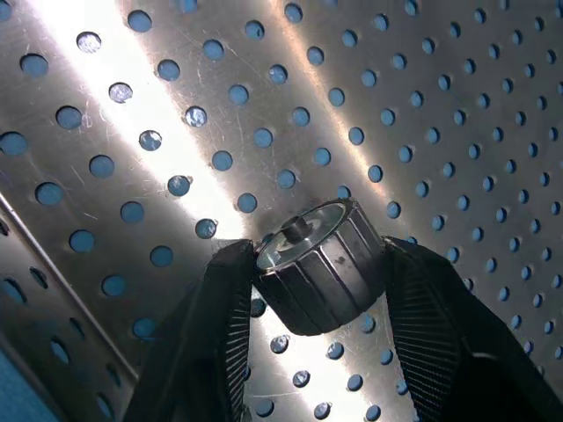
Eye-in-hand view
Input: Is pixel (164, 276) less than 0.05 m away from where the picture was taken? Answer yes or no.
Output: No
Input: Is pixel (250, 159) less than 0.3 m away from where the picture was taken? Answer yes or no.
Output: Yes
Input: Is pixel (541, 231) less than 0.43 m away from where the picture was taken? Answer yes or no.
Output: Yes
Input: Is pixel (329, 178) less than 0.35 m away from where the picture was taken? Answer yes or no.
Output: Yes
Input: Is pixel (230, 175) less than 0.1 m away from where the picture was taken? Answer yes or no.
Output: No
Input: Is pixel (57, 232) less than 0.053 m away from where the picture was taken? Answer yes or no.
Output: No
